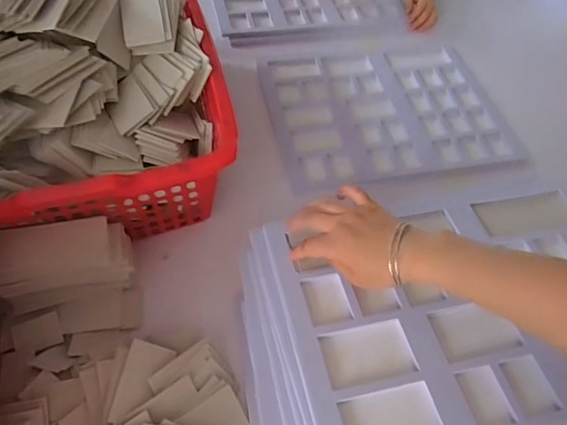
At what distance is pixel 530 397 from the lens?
43.3 centimetres

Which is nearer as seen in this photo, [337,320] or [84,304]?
[337,320]

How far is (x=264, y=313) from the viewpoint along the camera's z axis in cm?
49.2

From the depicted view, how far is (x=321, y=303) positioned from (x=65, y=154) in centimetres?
33.9

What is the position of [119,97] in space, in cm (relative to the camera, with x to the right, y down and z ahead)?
(-21.9, -15.4, 59.4)

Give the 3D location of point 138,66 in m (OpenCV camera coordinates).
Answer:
(-0.203, -0.205, 0.622)

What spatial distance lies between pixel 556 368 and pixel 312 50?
2.331ft

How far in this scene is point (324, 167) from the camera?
29.28 inches

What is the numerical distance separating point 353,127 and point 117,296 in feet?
1.615

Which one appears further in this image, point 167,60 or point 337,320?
point 167,60

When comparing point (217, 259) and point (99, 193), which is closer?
point (99, 193)

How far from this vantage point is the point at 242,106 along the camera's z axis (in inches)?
33.09

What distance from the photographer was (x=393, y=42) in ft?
3.090

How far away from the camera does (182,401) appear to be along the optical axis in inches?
18.97

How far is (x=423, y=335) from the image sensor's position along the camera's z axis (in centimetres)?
46.2

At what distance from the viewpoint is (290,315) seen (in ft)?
1.526

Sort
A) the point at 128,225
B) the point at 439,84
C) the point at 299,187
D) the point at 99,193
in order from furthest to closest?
the point at 439,84 → the point at 299,187 → the point at 128,225 → the point at 99,193

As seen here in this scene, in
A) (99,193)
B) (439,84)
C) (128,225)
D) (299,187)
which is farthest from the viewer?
(439,84)

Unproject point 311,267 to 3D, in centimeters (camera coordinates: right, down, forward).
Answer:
(3.2, 6.4, 50.9)

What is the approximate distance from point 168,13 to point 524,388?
63.2cm

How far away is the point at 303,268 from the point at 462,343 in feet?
0.613

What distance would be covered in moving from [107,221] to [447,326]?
0.406 meters

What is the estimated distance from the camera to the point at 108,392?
471mm
